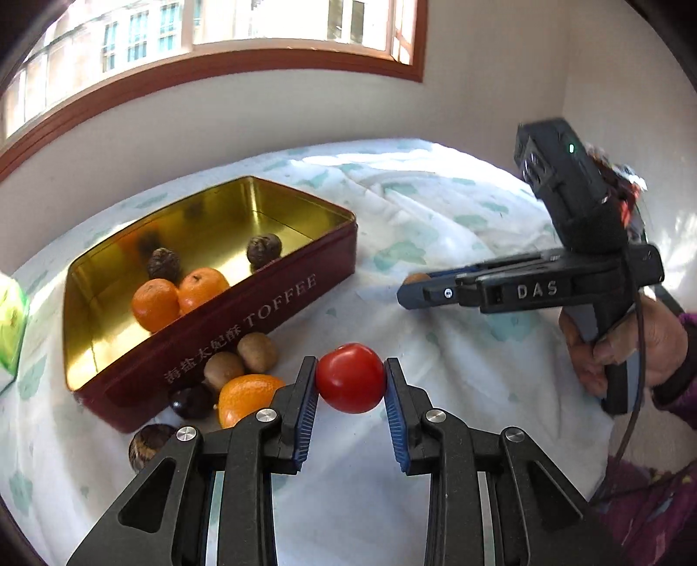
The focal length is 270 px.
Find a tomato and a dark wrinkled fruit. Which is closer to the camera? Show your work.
Tomato: pixel (349, 378), depth ≈ 10.2 cm
Dark wrinkled fruit: pixel (262, 248), depth ≈ 22.0 cm
Comparison: 10.2 < 22.0
Closer: tomato
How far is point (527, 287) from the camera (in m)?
0.11
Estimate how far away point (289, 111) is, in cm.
58.5
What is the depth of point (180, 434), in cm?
6.2
